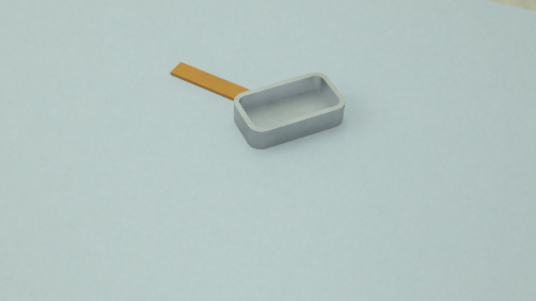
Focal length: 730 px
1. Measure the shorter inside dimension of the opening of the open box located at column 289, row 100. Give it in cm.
4.1
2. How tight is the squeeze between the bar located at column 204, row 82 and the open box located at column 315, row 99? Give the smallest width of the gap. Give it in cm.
0.8
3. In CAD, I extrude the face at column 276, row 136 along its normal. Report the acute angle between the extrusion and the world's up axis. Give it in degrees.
90
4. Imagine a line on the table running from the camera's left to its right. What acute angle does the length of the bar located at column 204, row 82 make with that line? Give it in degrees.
30
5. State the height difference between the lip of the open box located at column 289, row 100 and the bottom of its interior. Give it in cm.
1.6
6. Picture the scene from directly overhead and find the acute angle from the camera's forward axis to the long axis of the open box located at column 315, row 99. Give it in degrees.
63
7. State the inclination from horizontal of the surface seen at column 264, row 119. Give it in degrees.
0
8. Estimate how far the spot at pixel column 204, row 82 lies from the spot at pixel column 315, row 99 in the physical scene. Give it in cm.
10.0
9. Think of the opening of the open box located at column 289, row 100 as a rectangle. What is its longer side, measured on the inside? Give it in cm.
7.9
